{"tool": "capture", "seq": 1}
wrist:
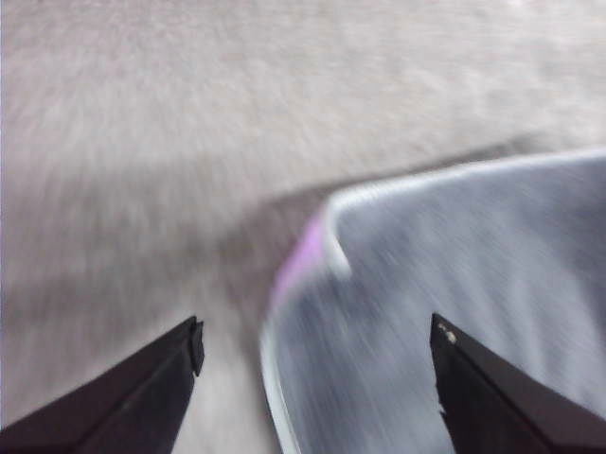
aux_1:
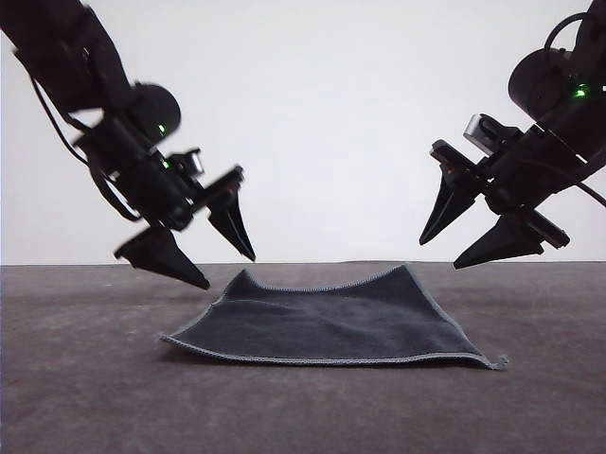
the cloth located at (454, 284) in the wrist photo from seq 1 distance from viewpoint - 21cm.
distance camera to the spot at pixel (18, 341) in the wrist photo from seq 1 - 12cm.
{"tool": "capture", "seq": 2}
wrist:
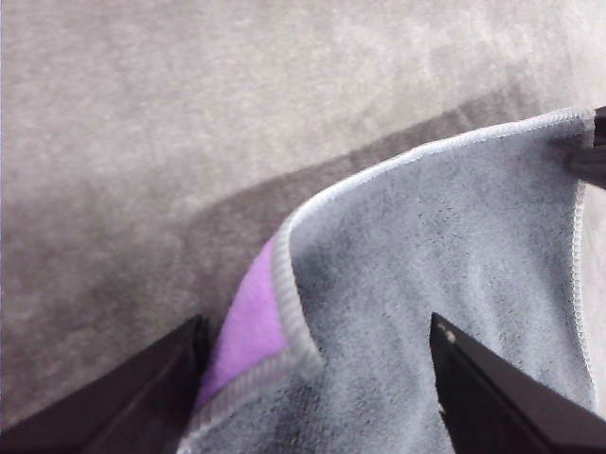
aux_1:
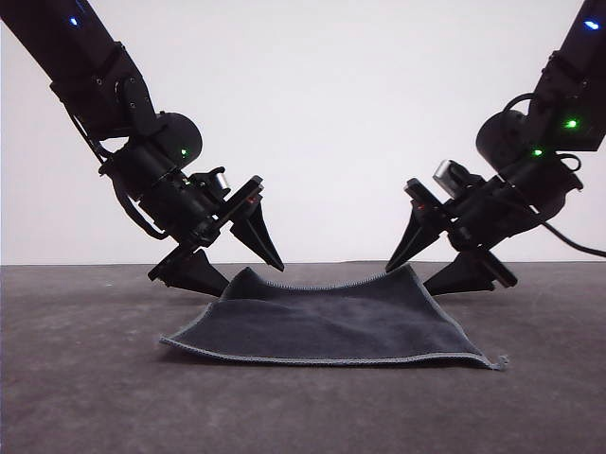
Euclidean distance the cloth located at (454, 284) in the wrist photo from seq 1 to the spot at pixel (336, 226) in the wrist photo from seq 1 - 7cm.
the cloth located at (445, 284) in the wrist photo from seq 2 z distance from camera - 19cm.
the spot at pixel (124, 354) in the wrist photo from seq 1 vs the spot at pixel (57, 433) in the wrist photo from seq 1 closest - The spot at pixel (57, 433) in the wrist photo from seq 1.
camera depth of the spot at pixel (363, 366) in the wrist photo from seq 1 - 18cm.
